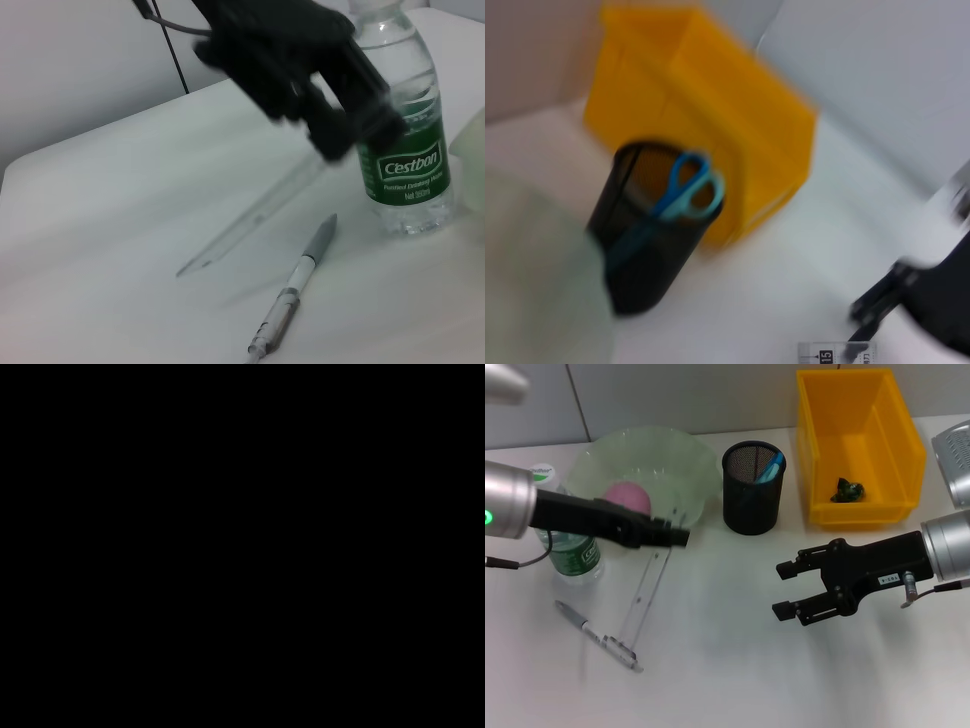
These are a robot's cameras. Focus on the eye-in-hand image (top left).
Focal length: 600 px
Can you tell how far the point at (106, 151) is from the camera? ~72.0 cm
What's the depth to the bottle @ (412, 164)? ~39.2 cm
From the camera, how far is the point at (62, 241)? ~56.6 cm
